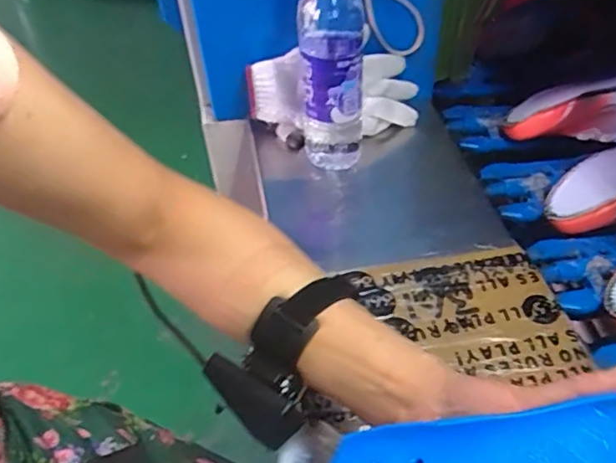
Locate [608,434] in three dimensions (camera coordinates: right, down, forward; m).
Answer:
(0.142, 0.096, 0.245)

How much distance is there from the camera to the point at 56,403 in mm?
423

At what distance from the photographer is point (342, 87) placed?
1.887ft

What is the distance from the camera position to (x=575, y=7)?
863 millimetres

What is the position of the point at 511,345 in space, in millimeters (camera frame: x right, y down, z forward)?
(173, 97, 457)

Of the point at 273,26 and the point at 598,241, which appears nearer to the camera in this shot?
the point at 598,241

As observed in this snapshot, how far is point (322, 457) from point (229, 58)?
20.99 inches

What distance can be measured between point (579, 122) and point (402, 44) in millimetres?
246

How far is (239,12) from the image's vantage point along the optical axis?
0.686 m

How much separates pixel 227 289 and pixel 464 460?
17.8 centimetres

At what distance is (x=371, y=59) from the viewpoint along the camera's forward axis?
26.17 inches

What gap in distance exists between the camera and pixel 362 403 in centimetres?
33.8

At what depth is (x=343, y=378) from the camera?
1.125 feet

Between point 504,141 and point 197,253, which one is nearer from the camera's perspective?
point 197,253

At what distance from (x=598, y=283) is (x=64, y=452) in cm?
48.7

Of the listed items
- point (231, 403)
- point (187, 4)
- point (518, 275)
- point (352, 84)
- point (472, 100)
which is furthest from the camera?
point (472, 100)

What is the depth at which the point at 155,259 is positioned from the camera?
1.281 ft

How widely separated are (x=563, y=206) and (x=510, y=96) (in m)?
0.285

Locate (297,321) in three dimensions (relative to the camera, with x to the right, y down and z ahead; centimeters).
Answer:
(-0.5, 5.6, 35.0)

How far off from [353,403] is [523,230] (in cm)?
36.1

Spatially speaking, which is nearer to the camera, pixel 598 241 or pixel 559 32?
pixel 598 241

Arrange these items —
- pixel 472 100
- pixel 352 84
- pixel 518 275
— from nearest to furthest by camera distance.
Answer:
1. pixel 518 275
2. pixel 352 84
3. pixel 472 100

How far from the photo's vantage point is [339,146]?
25.93 inches
